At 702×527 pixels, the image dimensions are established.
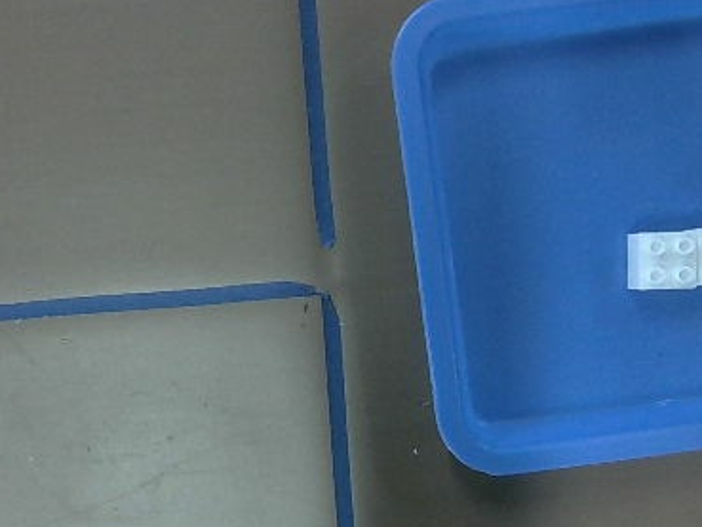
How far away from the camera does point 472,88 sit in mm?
524

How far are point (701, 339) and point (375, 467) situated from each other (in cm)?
20.4

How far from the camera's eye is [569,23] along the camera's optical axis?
1.699 ft

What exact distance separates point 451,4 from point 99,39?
20.1 centimetres

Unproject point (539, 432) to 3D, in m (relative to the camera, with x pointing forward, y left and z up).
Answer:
(0.516, -0.109, -0.099)

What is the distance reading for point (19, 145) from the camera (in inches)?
20.19

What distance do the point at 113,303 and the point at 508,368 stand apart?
23.7cm

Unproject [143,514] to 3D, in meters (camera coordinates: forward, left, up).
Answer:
(0.514, 0.124, -0.151)

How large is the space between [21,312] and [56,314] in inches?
0.80

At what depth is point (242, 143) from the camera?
1.704 ft

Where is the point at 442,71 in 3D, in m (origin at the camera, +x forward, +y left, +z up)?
(0.522, -0.052, 0.110)

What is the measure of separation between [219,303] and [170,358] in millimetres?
44

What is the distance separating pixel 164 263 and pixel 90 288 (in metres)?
0.05

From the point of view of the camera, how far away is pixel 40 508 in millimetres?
510

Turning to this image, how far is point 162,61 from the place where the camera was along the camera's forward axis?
0.52 meters

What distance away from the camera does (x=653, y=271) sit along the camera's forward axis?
0.51m

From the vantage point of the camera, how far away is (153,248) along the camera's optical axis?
1.693 ft

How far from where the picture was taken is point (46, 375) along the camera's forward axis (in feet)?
1.68
